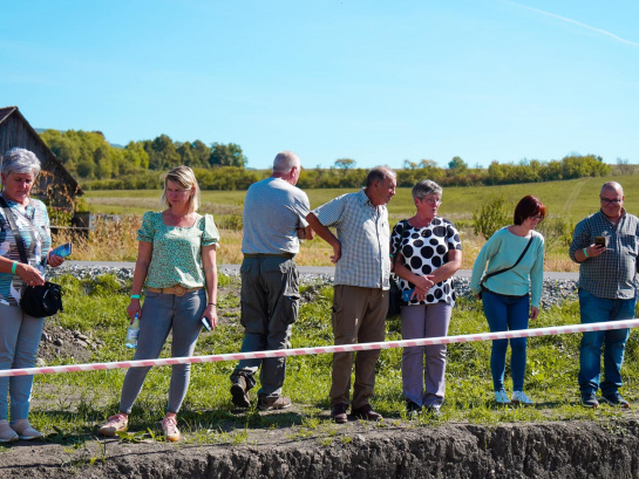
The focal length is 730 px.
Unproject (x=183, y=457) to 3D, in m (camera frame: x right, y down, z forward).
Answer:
(-0.91, 1.46, 4.94)

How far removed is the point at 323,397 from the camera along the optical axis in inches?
274

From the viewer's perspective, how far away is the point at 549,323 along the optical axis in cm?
1051

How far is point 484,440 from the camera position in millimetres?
5734

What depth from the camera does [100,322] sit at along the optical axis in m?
10.8

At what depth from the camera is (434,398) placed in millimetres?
6158

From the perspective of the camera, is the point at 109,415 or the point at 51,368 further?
the point at 109,415

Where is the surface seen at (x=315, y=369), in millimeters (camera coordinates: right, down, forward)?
(-41, 1542, 8704)

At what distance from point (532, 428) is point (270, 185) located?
9.70ft

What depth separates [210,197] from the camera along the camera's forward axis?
7487 cm

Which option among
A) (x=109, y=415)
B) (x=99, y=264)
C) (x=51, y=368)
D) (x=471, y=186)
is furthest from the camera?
(x=471, y=186)

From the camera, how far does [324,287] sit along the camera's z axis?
11993 mm

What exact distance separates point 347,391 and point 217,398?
51.5 inches

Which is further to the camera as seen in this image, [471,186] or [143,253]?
[471,186]

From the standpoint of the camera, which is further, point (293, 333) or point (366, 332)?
point (293, 333)

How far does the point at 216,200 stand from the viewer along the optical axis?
70.1 m

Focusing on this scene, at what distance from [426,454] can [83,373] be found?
13.2ft

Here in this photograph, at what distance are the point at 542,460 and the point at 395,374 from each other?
9.40ft

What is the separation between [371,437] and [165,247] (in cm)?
205

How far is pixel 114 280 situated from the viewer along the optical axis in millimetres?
12654

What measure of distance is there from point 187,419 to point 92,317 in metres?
5.57

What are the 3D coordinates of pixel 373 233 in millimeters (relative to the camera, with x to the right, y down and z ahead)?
(433, -47, 5881)

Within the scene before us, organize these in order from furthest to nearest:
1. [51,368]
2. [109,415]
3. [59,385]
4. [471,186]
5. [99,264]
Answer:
[471,186]
[99,264]
[59,385]
[109,415]
[51,368]
